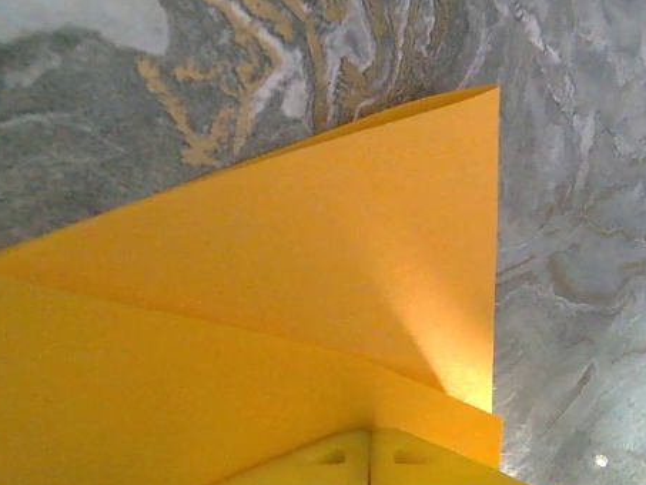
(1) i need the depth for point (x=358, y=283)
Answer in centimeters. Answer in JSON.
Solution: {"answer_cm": 7.8}
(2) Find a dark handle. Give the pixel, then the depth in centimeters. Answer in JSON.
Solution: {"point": null, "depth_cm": null}
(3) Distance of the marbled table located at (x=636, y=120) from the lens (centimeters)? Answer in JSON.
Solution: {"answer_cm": 12.9}
